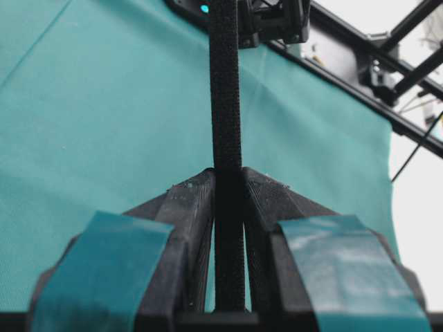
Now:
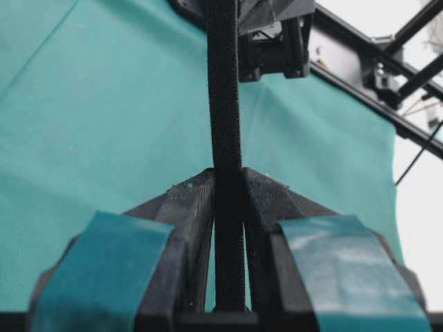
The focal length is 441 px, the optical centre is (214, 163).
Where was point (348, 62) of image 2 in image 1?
[344, 59]
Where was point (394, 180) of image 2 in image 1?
[389, 178]
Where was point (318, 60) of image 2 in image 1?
[314, 57]
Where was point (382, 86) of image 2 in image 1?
[378, 83]
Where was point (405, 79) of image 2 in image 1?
[401, 76]
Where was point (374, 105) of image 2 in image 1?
[370, 102]
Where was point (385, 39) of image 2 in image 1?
[381, 36]
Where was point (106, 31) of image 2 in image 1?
[100, 29]
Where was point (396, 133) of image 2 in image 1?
[392, 130]
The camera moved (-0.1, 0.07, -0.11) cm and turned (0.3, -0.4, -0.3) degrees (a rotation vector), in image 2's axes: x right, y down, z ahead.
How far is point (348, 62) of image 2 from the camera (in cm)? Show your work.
Match in image 1: (344, 59)
Lens distortion: small
Corrected for the turn = (344, 59) rotated by (-0.3, 0.4, 0.3) degrees = (348, 62)
Shift in x = 348 - 348 = 0 px, too small to triangulate
Estimated depth ≈ 72.8 cm
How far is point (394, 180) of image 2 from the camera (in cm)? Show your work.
Match in image 1: (389, 178)
Lens distortion: small
Corrected for the turn = (389, 178) rotated by (-0.3, 0.4, 0.3) degrees = (393, 181)
Shift in x = 393 - 394 = -1 px, too small to triangulate
Estimated depth ≈ 58.6 cm
